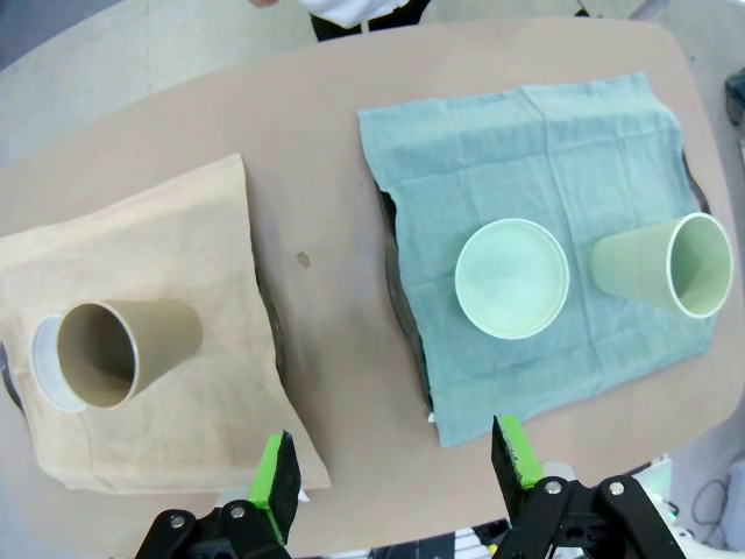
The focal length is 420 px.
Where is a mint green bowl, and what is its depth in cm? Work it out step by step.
Location: (510, 268)
Endpoints: (512, 219), (512, 339)
Size in pixels = 339 − 219 = 120 px
Actual size ≈ 11.4 cm
Distance from the camera = focal length × actual size / size in pixels = 420 × 11.4 / 120 = 39.9 cm
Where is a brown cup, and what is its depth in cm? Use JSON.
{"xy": [118, 346], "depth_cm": 34.0}
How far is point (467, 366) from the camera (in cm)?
40.0
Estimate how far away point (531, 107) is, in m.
0.405
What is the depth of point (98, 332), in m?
0.308
